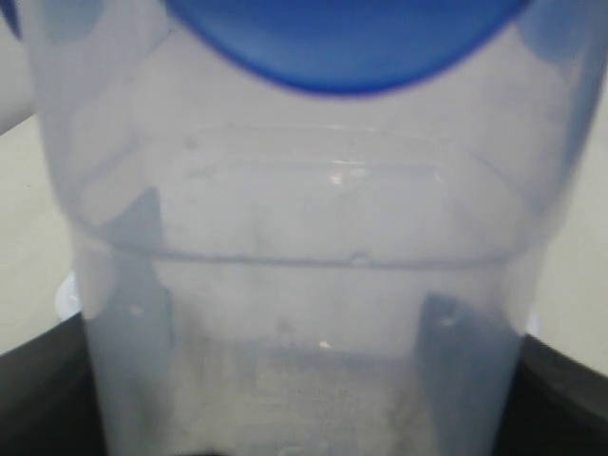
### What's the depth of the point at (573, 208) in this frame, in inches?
It's about 13 in away.

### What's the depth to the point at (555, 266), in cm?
Approximately 28 cm.

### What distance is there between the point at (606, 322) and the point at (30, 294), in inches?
Estimated: 13 in.

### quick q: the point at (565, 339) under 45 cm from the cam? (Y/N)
Y

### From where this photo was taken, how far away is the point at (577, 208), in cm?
Approximately 32 cm.

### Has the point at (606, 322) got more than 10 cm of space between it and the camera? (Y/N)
Y

